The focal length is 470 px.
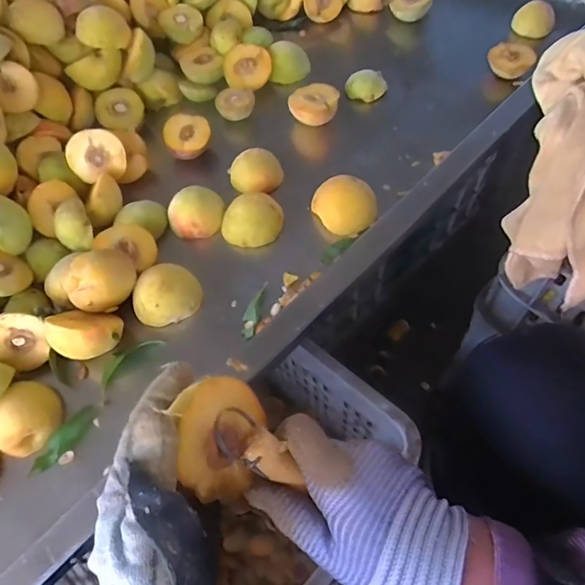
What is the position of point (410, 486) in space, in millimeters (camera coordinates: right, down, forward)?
(72, 118, 289)

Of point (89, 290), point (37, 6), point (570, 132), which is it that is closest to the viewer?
point (570, 132)

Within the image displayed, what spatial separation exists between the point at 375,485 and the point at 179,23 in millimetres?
637

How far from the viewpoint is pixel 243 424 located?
300 mm

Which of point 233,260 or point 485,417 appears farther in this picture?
point 233,260

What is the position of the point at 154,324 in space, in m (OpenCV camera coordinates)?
(-0.134, 0.031, 0.459)

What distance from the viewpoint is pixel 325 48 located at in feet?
2.334

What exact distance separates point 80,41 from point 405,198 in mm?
437

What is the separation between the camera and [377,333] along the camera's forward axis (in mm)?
868

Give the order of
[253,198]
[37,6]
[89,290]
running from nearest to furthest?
[89,290] < [253,198] < [37,6]

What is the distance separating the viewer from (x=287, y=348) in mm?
384

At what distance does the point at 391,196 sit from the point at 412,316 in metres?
0.407

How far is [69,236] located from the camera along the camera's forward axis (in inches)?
19.33

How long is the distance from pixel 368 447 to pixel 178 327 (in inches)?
9.76

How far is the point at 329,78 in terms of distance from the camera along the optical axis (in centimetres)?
66.7

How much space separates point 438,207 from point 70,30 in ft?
2.110

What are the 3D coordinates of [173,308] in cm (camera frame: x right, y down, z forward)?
(-11.5, 1.5, 45.5)

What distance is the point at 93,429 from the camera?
0.416 metres

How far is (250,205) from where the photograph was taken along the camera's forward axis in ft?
1.614

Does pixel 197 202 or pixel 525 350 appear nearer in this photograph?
pixel 525 350

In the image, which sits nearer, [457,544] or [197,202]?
[457,544]

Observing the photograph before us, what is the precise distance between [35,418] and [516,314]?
49.4cm

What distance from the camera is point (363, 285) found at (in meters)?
0.847
